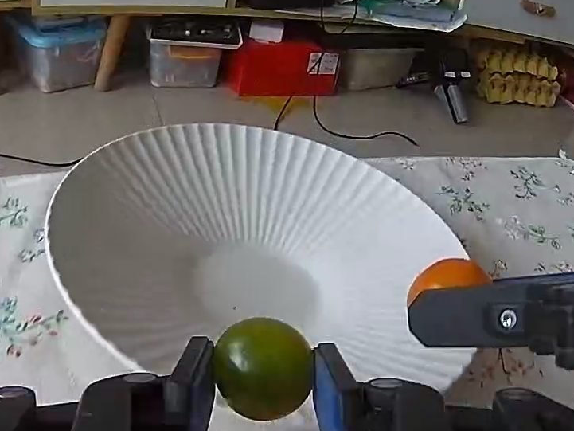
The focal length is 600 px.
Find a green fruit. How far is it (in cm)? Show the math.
Position in the image: (263, 361)
Edge pixels: (259, 318), (267, 420)
Size in the image = √((267 − 259)² + (420 − 318)²) = 102 px
Actual size ≈ 2.7 cm
Depth = focal length × actual size / size in the image = 600 × 2.7 / 102 = 15.9 cm
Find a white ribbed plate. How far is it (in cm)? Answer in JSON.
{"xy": [180, 231], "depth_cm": 30.4}
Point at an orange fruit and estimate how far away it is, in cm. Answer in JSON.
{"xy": [449, 271], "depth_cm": 19.3}
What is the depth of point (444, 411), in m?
0.092
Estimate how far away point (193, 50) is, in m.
1.155
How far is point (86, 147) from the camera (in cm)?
99.2
